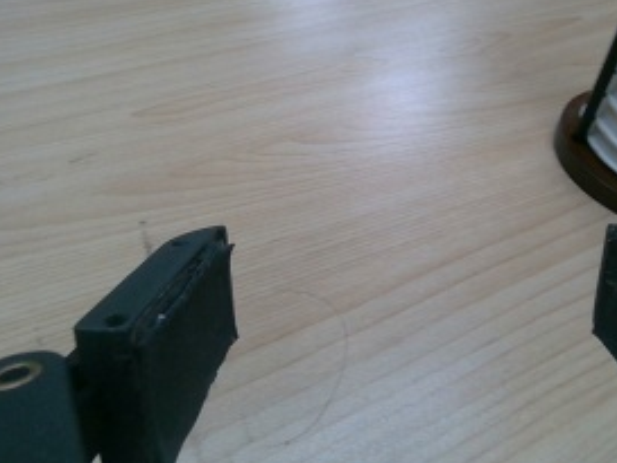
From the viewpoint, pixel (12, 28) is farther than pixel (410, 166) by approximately 9.5 cm.
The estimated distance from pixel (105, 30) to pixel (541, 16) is 31.0 cm.
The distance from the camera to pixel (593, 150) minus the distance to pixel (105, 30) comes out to -10.5 cm.
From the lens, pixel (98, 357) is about 6.9 cm away.
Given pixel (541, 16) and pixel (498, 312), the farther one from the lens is pixel (541, 16).
